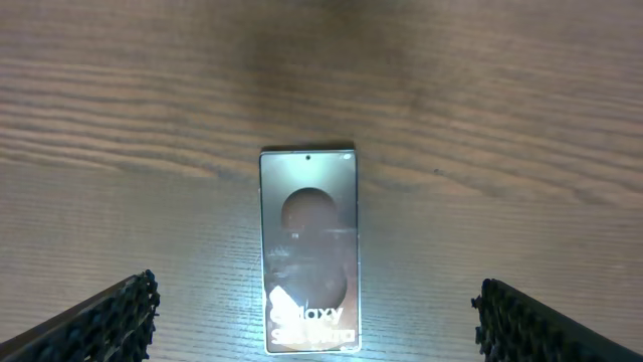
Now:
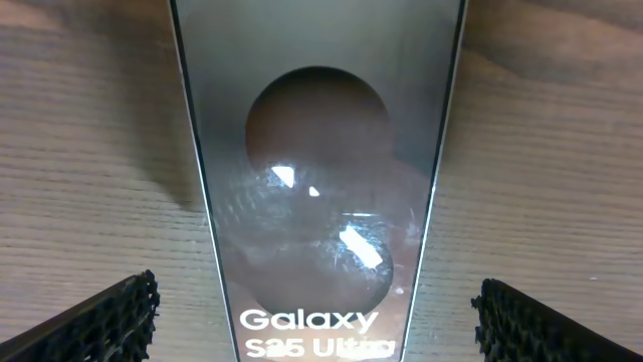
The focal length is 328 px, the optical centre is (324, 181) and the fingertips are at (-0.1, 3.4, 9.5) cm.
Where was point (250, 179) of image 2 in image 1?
[281, 235]
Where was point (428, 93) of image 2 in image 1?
[349, 195]
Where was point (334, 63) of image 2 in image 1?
[314, 186]
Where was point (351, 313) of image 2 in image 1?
[328, 308]
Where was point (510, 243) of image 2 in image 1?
[407, 270]
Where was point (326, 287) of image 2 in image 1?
[313, 292]
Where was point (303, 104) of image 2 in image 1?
[303, 201]
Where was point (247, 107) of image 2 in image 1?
[282, 203]
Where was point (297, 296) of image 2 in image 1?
[300, 298]
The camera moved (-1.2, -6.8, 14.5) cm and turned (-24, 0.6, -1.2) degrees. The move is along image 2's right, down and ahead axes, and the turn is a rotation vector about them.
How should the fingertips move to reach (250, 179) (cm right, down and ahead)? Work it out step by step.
Same point in image 1: (281, 235)
Lens distortion: small
Corrected for the turn = (281, 235) rotated by (24, -0.6, 1.2) degrees = (277, 94)
Shift in y = 94 − 179 = -85 px
Pixels from centre = 94 − 181 = -87 px
Depth = (focal length × move down − pixels from centre × move ahead) / shift = (328 × (-6.8) − (-87) × 14.5) / (-85) = (-2230.4 − (-1261.5)) / (-85) = -968.9 / (-85) = 11.4 cm
Right of the camera = (x − centre x) × depth / focal length = (250 − 324) × 11.4 / 328 = -2.6 cm
Down from the camera = (y − centre y) × depth / focal length = (179 − 181) × 11.4 / 328 = -0.1 cm
Offset = (right, down, depth) − fingertips = (-2.6, -0.1, 11.4) − (-0.1, 3.4, 9.5) = (-2.5, -3.5, 1.9) cm
If I closed now, would that point be between the fingertips? no
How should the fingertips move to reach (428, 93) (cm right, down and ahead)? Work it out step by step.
Same point in image 1: (349, 195)
Lens distortion: small
Corrected for the turn = (349, 195) rotated by (24, -0.6, 1.2) degrees = (348, 52)
Shift in x = 348 − 428 = -80 px
Pixels from centre = 348 − 324 = 24 px
Depth = (focal length × move right − pixels from centre × move ahead) / shift = (328 × (-1.2) − 24 × 14.5) / (-80) = (-393.6 − 348) / (-80) = -741.6 / (-80) = 9.3 cm
Right of the camera = (x − centre x) × depth / focal length = (428 − 324) × 9.3 / 328 = 2.9 cm
Down from the camera = (y − centre y) × depth / focal length = (93 − 181) × 9.3 / 328 = -2.5 cm
Offset = (right, down, depth) − fingertips = (2.9, -2.5, 9.3) − (-0.1, 3.4, 9.5) = (3.0, -5.9, -0.2) cm
If I closed now, would that point be between the fingertips? no
